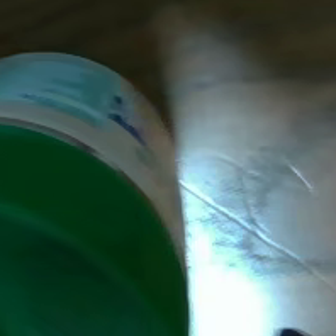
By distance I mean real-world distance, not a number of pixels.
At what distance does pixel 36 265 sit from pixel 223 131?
0.287 feet

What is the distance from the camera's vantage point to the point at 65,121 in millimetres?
95

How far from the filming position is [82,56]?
0.454 feet

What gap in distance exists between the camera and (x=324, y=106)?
0.145 meters

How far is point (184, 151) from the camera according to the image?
14.9 centimetres

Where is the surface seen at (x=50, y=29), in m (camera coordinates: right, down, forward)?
(-0.029, -0.035, 0.136)

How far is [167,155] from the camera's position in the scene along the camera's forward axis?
135 mm

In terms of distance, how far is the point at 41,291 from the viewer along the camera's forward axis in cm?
6.8

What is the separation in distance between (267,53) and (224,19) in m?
0.013

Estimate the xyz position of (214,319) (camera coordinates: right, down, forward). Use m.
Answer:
(0.013, 0.044, 0.168)

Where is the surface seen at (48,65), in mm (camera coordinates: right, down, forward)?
(-28, -24, 126)

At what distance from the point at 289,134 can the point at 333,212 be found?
24 mm

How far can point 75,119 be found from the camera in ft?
0.322

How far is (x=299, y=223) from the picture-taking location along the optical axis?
6.17 inches

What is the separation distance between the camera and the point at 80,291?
69 millimetres

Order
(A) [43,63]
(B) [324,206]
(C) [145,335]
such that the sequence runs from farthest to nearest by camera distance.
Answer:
(B) [324,206] > (A) [43,63] > (C) [145,335]

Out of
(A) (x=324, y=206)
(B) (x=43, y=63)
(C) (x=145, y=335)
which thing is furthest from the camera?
(A) (x=324, y=206)

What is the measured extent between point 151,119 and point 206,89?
1.7 centimetres

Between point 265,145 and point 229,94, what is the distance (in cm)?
1.6

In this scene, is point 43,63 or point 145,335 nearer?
point 145,335

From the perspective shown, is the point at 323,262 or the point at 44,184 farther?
the point at 323,262

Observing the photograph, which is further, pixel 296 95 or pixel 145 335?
pixel 296 95
